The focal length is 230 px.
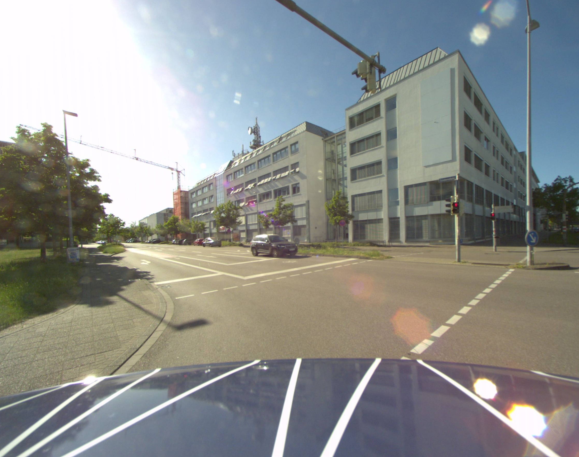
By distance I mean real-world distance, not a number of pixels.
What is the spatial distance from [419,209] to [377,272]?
63.4 ft

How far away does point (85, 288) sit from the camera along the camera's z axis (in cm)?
878

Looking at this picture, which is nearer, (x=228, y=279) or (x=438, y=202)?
(x=228, y=279)

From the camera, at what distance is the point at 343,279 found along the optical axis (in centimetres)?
877

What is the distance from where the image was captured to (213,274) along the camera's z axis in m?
11.6

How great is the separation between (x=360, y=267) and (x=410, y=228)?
715 inches

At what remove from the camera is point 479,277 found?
785 cm

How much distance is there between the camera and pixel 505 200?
39.3 metres

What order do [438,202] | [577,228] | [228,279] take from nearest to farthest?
[228,279] < [438,202] < [577,228]

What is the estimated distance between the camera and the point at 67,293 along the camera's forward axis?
25.5ft

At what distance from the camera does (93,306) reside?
6513 mm

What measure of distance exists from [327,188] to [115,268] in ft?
109

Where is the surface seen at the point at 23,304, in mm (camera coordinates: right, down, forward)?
(-6839, 1987, 6267)

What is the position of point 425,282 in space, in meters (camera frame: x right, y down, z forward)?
(4.49, 1.79, 7.44)

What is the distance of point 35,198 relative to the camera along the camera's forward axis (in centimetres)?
1450

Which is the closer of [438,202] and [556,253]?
[556,253]

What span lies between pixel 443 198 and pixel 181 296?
31102 mm

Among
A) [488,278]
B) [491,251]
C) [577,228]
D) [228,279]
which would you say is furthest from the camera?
[577,228]

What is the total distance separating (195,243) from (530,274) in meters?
52.6

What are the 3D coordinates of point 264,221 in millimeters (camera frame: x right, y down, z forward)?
(-4179, -1156, 41518)

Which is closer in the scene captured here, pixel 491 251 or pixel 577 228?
pixel 491 251

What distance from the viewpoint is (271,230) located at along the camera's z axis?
47253 mm

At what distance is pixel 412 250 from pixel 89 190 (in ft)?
83.5
